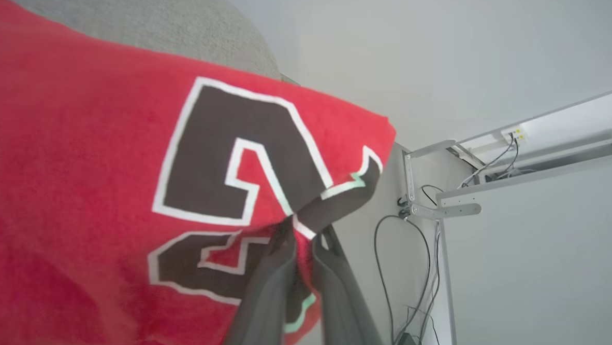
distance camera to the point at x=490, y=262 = 31 inches.
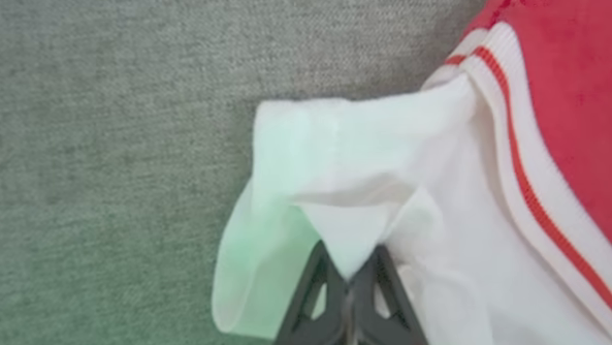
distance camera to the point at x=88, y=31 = 5 inches.
